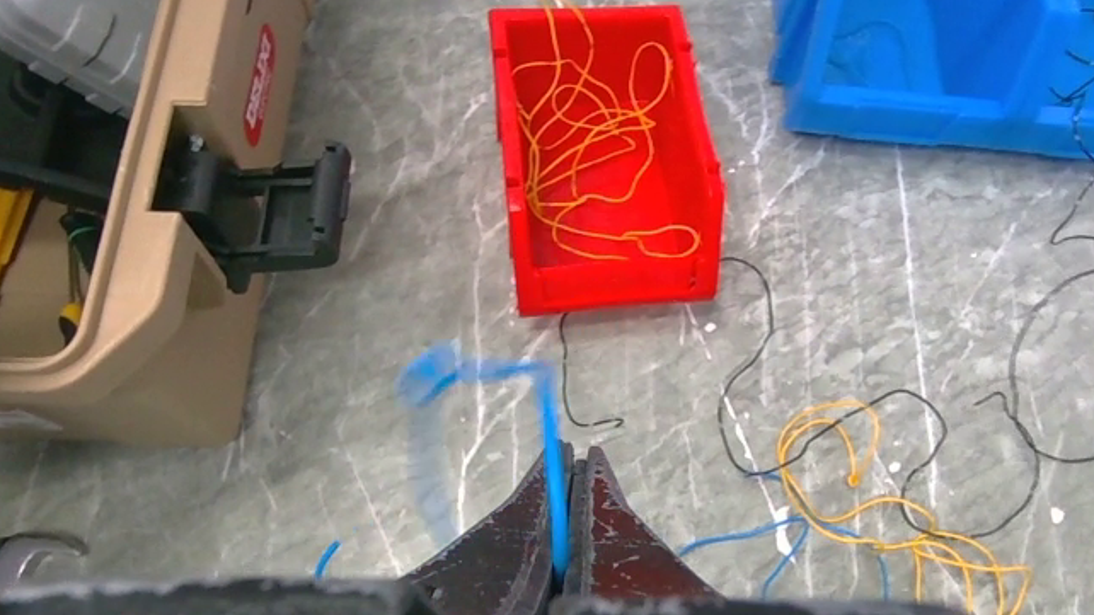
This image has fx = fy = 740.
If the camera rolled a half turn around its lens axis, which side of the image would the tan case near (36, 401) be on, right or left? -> Right
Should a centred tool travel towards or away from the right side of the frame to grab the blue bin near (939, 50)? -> Towards
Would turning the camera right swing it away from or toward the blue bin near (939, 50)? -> Toward
